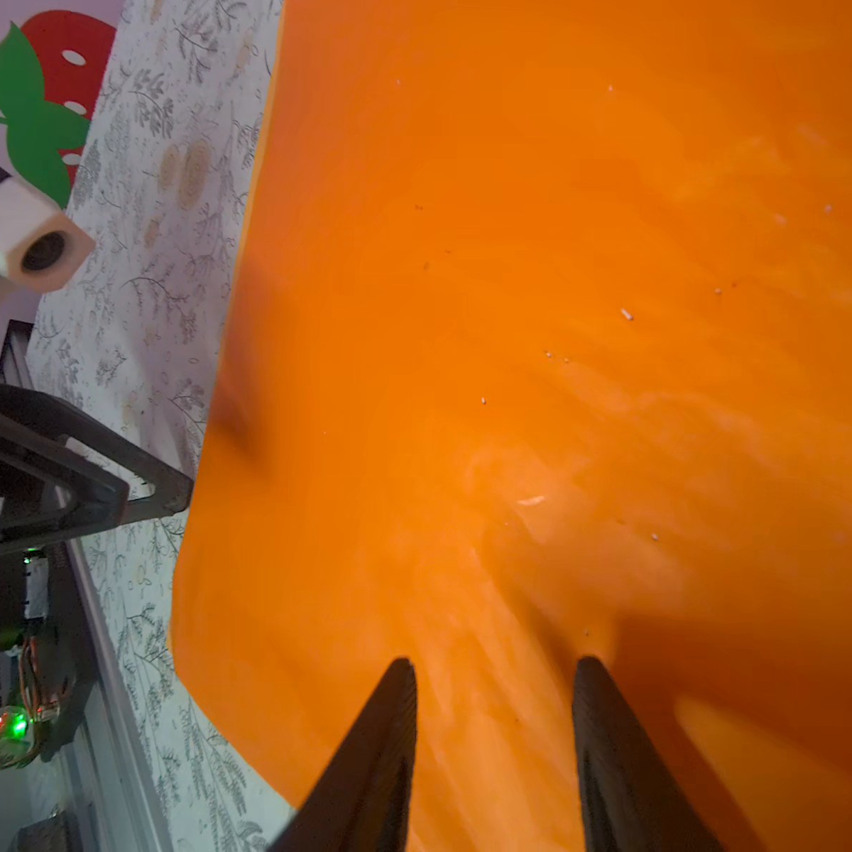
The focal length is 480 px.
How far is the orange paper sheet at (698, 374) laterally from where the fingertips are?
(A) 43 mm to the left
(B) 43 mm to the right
(B)
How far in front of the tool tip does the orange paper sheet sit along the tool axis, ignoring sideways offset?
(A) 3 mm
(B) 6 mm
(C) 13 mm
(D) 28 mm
(D)
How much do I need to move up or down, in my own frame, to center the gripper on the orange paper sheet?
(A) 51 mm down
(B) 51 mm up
(B)
